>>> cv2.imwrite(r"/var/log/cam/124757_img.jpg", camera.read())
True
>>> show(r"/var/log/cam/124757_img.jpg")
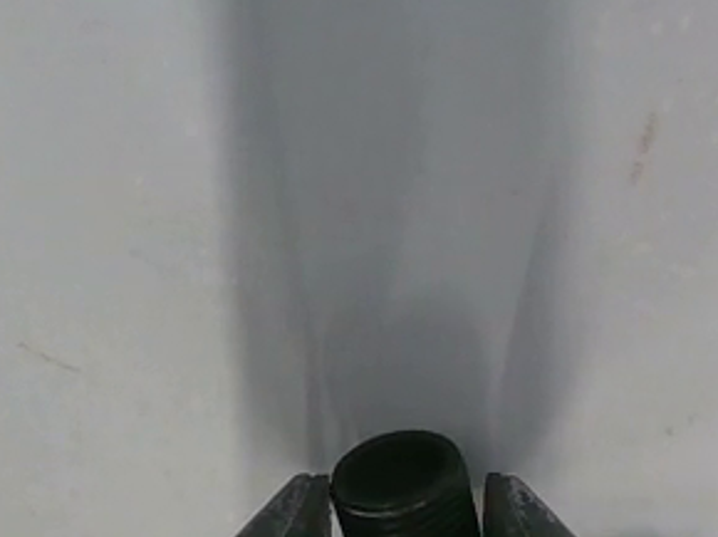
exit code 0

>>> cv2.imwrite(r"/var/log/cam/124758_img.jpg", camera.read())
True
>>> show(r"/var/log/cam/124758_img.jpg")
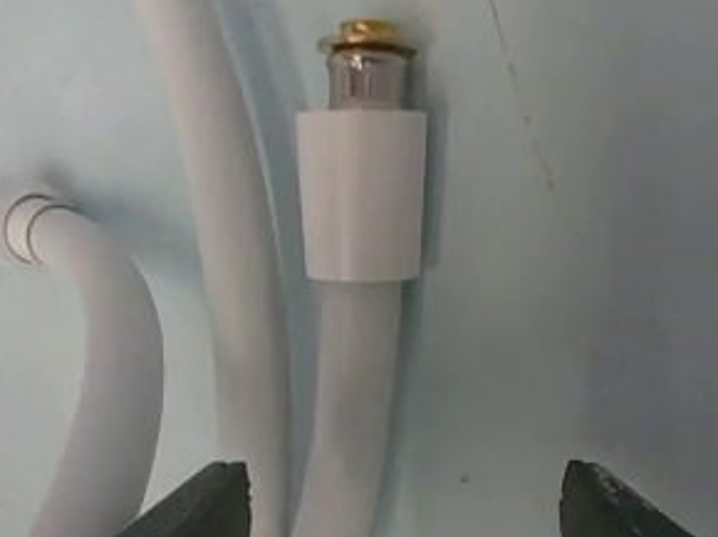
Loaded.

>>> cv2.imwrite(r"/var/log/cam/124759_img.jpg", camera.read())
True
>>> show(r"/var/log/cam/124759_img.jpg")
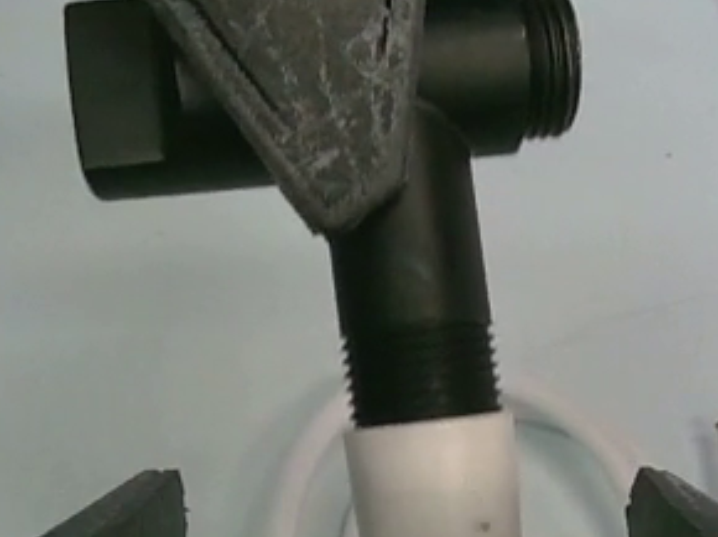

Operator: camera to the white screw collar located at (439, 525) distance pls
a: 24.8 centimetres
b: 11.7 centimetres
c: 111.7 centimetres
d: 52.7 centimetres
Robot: b: 11.7 centimetres
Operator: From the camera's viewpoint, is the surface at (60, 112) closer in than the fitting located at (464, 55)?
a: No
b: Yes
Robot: a: No
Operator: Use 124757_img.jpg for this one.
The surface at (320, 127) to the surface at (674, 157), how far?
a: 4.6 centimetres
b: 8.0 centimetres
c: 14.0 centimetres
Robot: a: 4.6 centimetres
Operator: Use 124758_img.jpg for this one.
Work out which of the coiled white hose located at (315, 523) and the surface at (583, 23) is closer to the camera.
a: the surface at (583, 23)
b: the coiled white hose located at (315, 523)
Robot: a: the surface at (583, 23)
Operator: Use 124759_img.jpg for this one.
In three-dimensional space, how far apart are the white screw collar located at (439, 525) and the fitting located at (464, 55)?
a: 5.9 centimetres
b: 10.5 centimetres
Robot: a: 5.9 centimetres
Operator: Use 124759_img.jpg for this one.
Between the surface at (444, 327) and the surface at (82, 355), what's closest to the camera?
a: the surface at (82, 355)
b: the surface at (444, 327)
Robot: b: the surface at (444, 327)
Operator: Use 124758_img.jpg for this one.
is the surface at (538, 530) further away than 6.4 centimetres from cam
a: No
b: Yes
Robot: b: Yes
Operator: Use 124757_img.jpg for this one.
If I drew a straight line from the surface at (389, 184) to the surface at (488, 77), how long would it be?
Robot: 1.9 centimetres.
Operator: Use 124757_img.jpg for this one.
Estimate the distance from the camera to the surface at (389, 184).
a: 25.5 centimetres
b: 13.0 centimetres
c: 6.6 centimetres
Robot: b: 13.0 centimetres
